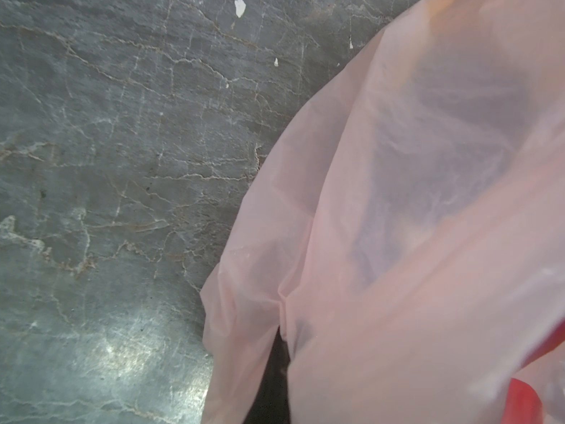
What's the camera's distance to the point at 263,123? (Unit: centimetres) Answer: The camera is 13.6 centimetres from the point at 263,123.
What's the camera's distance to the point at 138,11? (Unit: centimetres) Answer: The camera is 12.3 centimetres from the point at 138,11.
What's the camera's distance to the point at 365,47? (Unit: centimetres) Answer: The camera is 15.2 centimetres from the point at 365,47.
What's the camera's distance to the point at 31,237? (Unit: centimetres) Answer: The camera is 11.1 centimetres from the point at 31,237.
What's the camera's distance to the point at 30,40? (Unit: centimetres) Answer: The camera is 11.2 centimetres from the point at 30,40.
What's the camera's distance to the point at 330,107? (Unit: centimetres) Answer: The camera is 14.2 centimetres from the point at 330,107.
